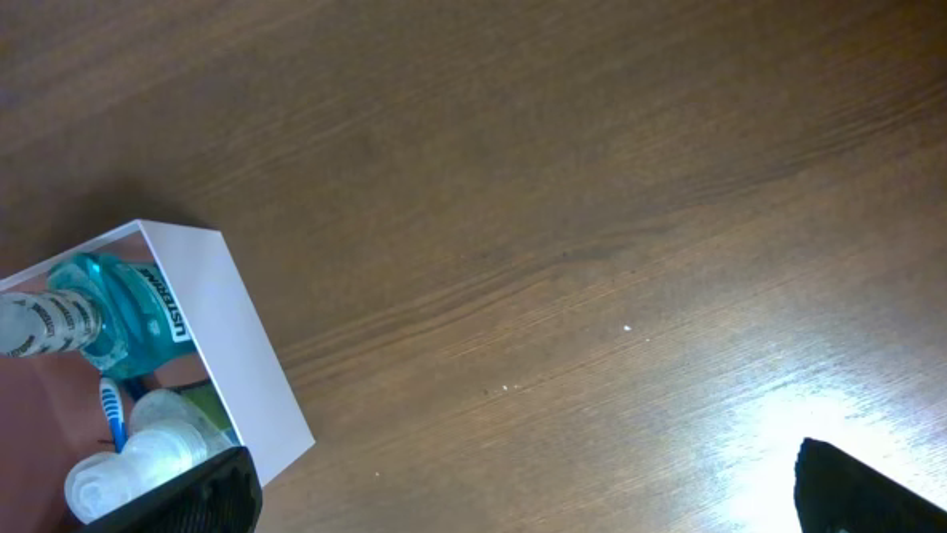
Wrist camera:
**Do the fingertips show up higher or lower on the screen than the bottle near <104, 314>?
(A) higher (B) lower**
(B) lower

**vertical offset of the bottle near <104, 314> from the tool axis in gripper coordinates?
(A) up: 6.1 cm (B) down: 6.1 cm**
(B) down: 6.1 cm

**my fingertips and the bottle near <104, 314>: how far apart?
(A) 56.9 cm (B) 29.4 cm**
(B) 29.4 cm

